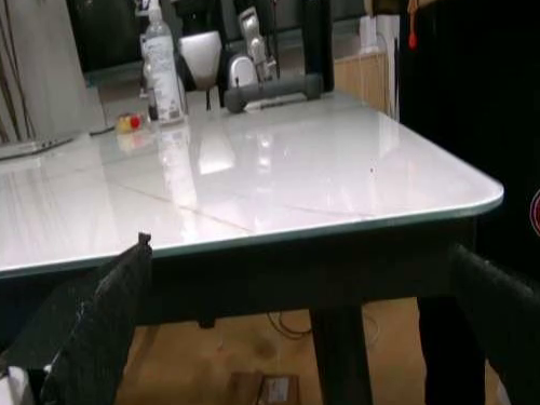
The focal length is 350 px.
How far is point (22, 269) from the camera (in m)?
0.213
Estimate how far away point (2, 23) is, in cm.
238.4
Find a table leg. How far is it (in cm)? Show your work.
Location: (338, 326)
Edges: (323, 398), (371, 393)
Span in the image = sqrt((371 - 323)^2 + (398 - 393)^2) = 48 px
Real span: about 3.9 cm
Depth = focal length * real span / span in the image = 350 * 3.9 / 48 = 28.4 cm
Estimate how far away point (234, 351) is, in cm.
148.5
